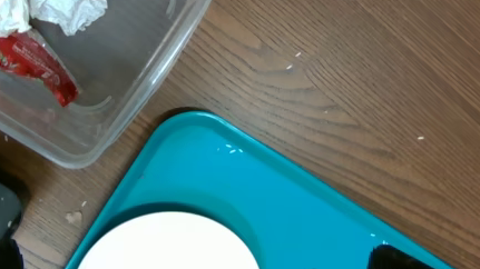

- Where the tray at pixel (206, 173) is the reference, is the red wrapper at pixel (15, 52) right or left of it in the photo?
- Left
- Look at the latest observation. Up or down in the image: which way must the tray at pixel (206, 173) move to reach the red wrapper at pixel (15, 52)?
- Up
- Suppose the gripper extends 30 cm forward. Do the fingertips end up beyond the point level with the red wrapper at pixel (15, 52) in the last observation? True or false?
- True
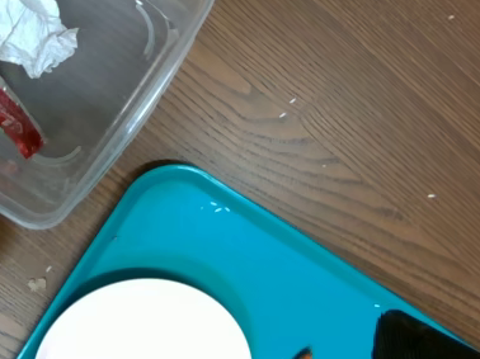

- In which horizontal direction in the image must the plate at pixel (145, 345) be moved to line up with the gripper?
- Right
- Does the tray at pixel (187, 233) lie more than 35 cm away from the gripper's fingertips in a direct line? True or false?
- False
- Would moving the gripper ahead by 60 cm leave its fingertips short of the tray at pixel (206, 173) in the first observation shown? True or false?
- False
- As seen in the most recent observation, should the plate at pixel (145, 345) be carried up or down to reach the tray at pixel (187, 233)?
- Up
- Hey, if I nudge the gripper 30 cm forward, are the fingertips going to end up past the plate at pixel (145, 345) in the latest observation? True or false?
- True
